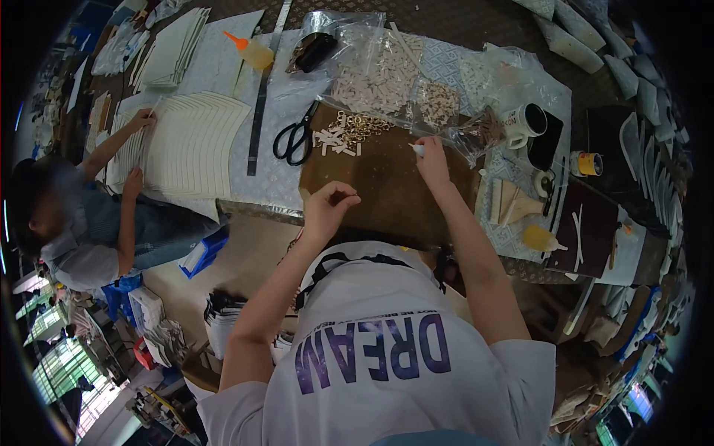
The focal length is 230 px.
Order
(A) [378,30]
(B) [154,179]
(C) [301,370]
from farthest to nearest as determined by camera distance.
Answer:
(B) [154,179] > (A) [378,30] > (C) [301,370]

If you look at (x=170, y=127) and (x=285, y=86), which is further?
(x=170, y=127)

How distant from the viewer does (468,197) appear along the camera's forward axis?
0.531 meters

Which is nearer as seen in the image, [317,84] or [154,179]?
[317,84]

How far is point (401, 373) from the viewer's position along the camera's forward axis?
0.203 metres

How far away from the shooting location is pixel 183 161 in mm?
562

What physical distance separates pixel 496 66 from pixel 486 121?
0.209 m

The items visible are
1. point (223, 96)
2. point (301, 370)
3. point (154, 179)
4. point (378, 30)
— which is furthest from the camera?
point (154, 179)

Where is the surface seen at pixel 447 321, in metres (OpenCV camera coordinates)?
(0.106, 0.101, 0.225)

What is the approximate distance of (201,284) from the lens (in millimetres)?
1623

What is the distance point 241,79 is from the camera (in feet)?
1.652

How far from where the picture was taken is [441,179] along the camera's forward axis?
44.8cm

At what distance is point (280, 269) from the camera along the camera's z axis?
0.362m

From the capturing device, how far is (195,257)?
4.104ft

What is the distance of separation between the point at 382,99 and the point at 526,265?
2.119 feet

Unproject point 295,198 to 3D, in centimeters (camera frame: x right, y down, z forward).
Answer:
(-14.5, -8.3, 57.5)

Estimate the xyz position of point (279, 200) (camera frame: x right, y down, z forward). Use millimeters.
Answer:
(-189, -78, 577)

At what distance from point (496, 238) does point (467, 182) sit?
7.14 inches

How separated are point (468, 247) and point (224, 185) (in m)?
0.633

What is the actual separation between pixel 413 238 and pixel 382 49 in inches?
19.98

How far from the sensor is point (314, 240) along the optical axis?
37.8cm

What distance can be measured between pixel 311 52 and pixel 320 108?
0.507 feet
